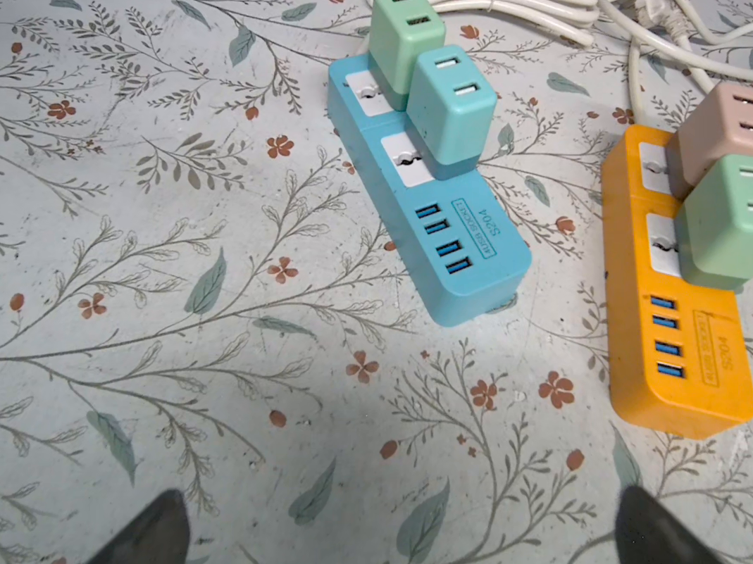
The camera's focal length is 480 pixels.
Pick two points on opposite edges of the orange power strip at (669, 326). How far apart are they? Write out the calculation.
Real size ≈ 16.0 cm
Edges: (630, 127), (691, 437)
Apparent size = √((691 - 630)² + (437 - 127)²) = 316 px
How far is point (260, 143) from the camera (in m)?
0.284
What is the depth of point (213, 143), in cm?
28.0
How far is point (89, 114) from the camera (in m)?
0.280
